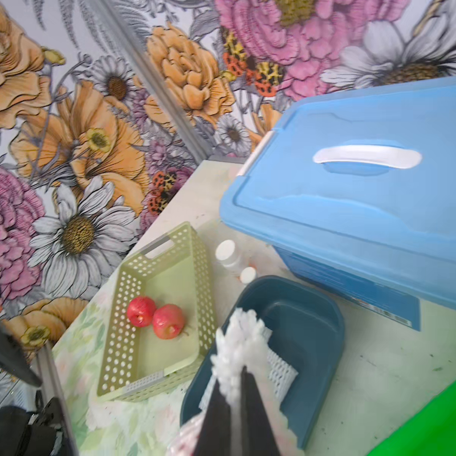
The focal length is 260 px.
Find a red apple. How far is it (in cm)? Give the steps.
Position in the image: (168, 322)
Edge pixels: (153, 328), (183, 315)
Apparent span = sqrt((183 - 153)**2 + (328 - 315)**2) = 33 px
Real span ~ 5.9 cm
Distance from the camera = focal length * real span / apparent span = 260 * 5.9 / 33 = 46.5 cm
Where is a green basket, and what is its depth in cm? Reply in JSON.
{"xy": [148, 364], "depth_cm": 50.5}
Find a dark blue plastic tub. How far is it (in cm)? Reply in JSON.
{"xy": [302, 317], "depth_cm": 40.8}
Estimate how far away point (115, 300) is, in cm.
54.9
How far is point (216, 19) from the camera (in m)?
0.491
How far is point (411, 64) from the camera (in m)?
0.359
